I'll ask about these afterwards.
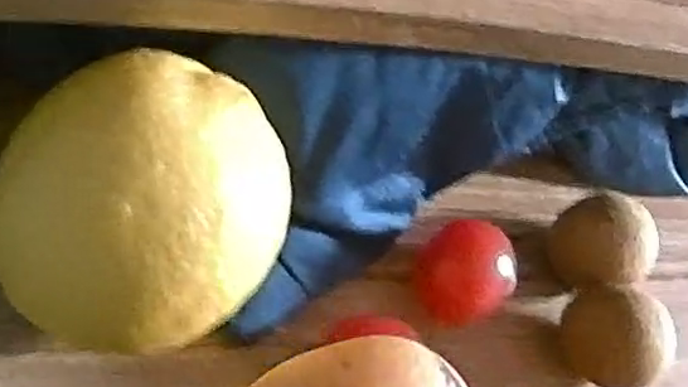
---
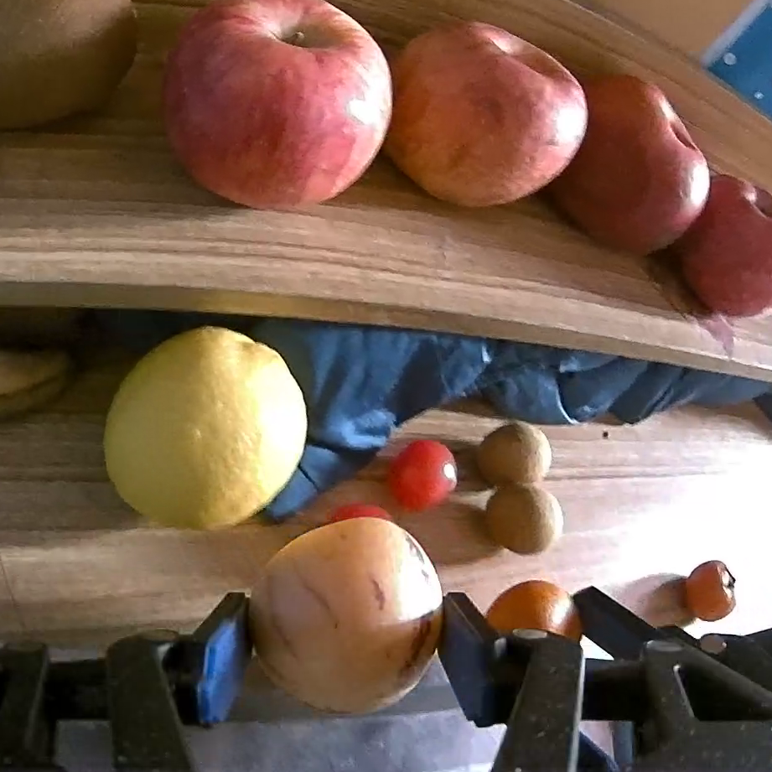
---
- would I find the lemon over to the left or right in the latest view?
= left
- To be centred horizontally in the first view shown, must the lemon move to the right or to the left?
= right
